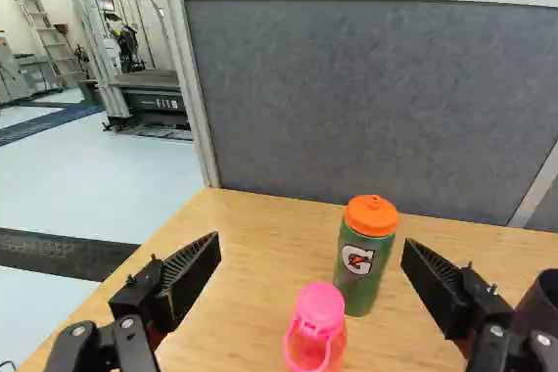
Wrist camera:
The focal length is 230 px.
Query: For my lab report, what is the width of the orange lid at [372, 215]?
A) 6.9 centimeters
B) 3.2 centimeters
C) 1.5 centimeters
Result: A
